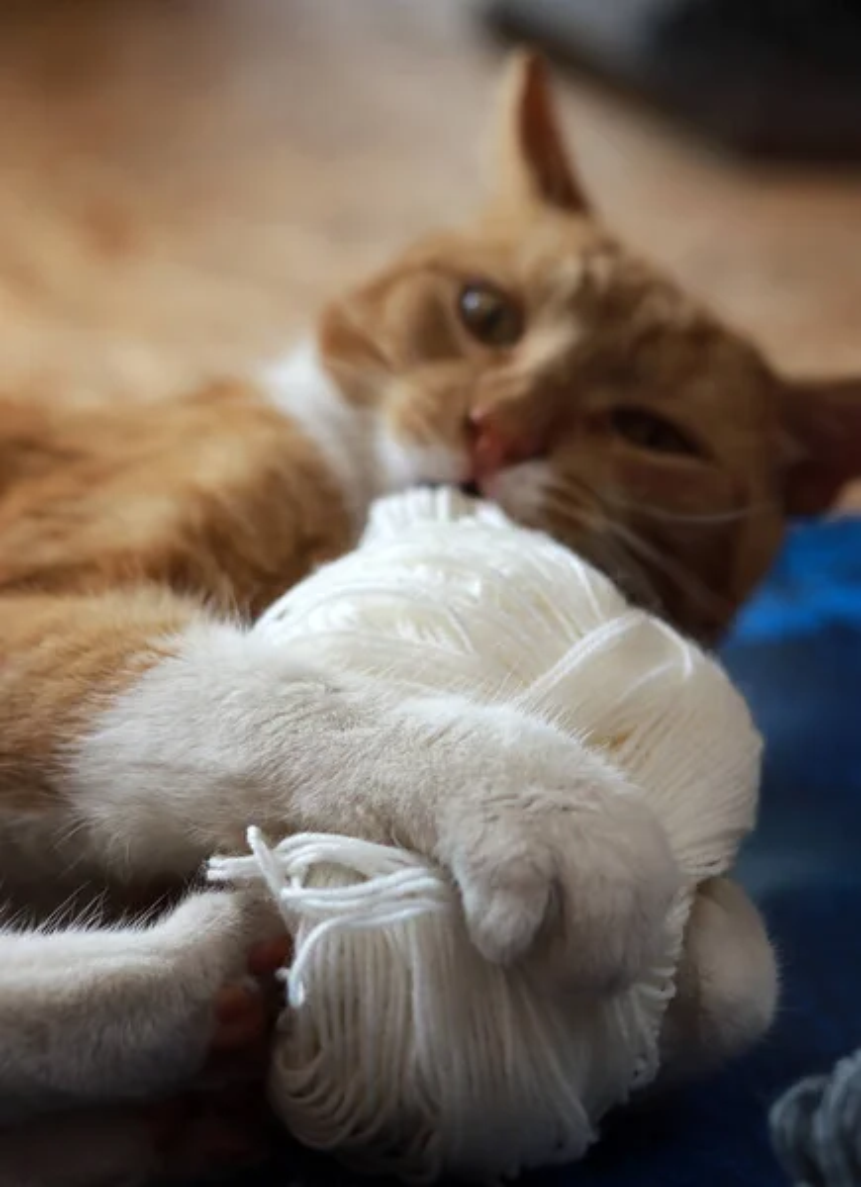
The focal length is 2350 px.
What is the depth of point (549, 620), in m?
0.475
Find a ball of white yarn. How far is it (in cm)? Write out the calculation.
Position in the image: (398, 918)
Endpoints: (422, 1180), (535, 533)
Apparent size = sqrt((535 - 422)^2 + (1180 - 533)^2) = 657 px
Actual size: about 12.0 cm
Depth = focal length * actual size / apparent size = 2350 * 12.0 / 657 = 42.9 cm
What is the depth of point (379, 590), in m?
0.477
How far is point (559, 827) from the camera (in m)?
0.417
